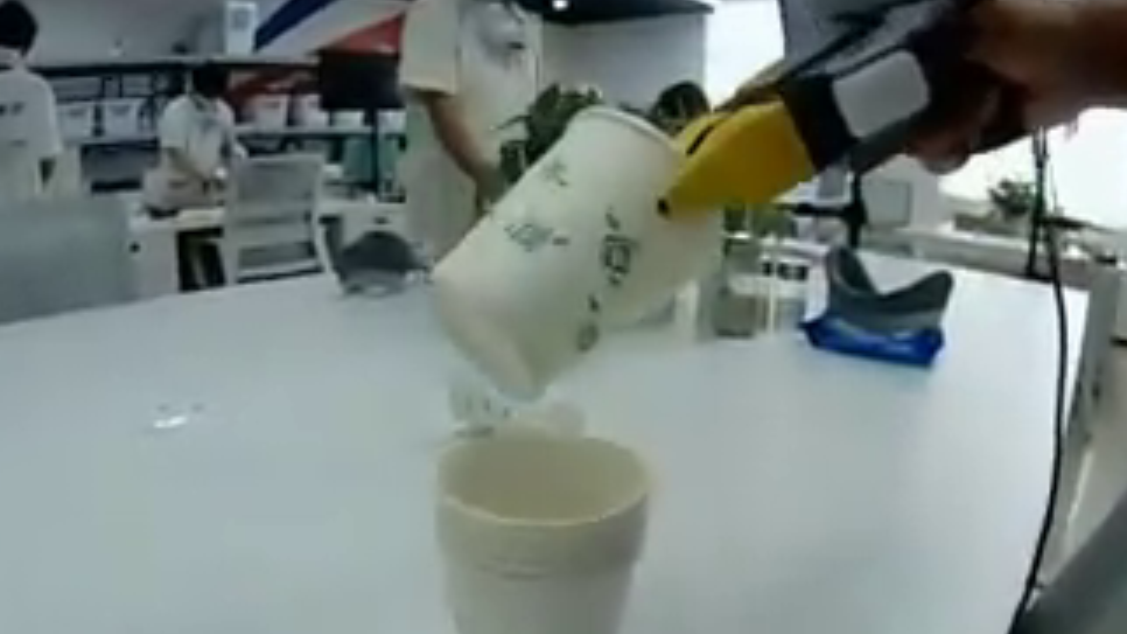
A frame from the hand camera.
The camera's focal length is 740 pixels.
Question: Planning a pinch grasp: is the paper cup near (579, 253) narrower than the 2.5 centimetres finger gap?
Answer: No.

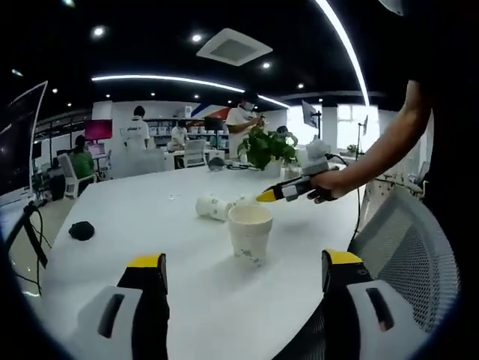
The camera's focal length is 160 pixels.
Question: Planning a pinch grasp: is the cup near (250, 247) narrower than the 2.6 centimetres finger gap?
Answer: No.

